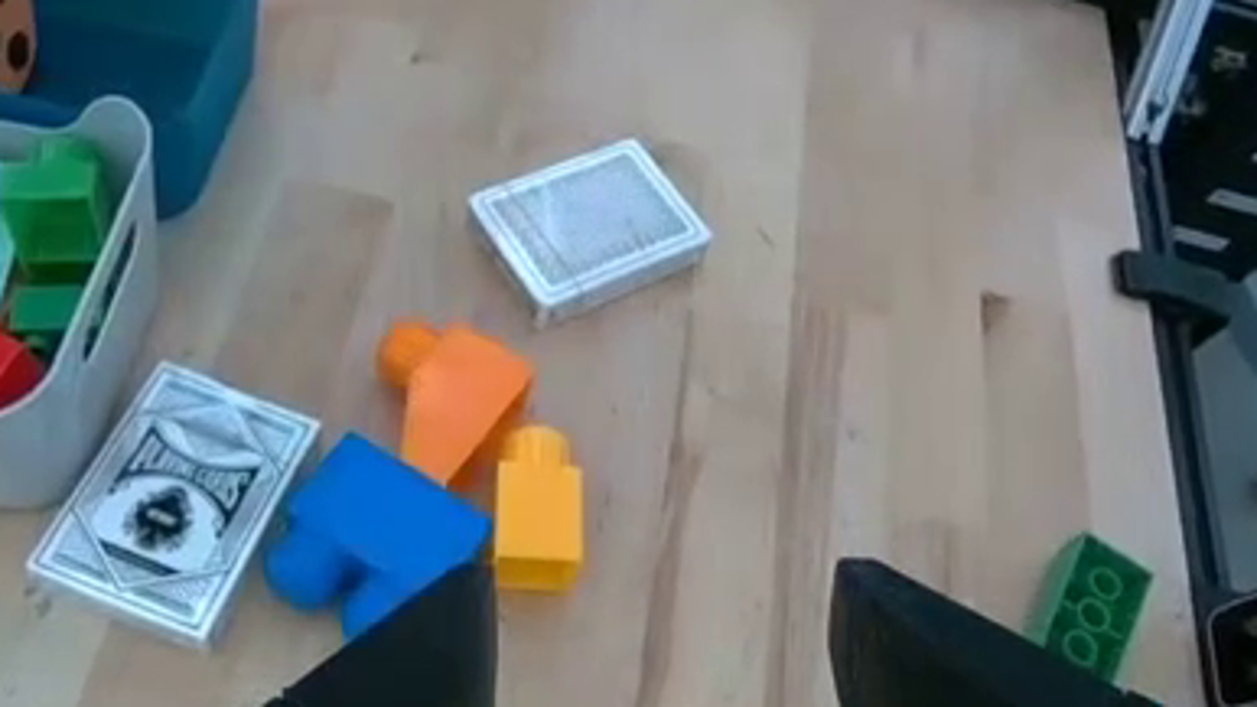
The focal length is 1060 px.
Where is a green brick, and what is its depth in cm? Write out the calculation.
Location: (1095, 584)
Edge pixels: (1047, 581), (1134, 625)
Span in pixels = √((1134 − 1047)² + (625 − 581)²) = 97 px
Physical span ≈ 3.7 cm
Depth = focal length × physical span / span in pixels = 1060 × 3.7 / 97 = 40.4 cm
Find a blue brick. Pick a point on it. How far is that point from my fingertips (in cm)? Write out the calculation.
Where the fingertips would meet: at (656, 596), depth ≈ 11.0 cm
Blue brick: at (379, 532), depth ≈ 36.3 cm
Forward = object depth − fingertip depth = 36.3 − 11.0 = 25.3 cm
Right of the fingertips ≈ -7.2 cm
Down from the fingertips ≈ 2.2 cm
Distance = √(forward² + right² + down²) = √(25.3² + (-7.2)² + 2.2²) = 26.4 cm
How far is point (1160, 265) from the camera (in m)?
0.530
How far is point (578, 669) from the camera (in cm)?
38.3
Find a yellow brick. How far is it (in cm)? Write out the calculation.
Location: (538, 516)
Edge pixels: (538, 428), (538, 591)
Span in pixels = 591 − 428 = 163 px
Physical span ≈ 6.0 cm
Depth = focal length × physical span / span in pixels = 1060 × 6.0 / 163 = 39.0 cm
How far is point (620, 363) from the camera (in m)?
0.452
